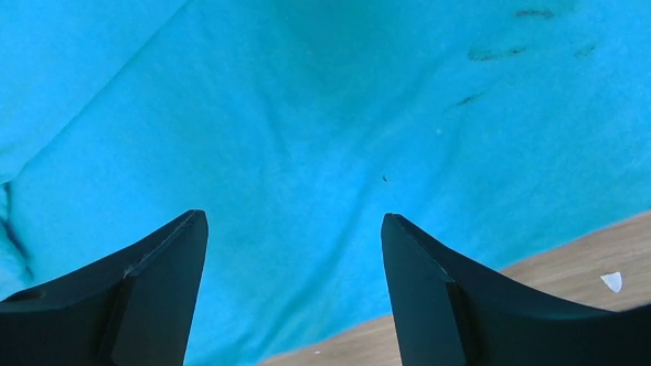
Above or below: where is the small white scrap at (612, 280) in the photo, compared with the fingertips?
below
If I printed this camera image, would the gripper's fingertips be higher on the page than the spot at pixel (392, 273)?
yes
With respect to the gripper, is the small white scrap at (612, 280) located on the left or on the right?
right
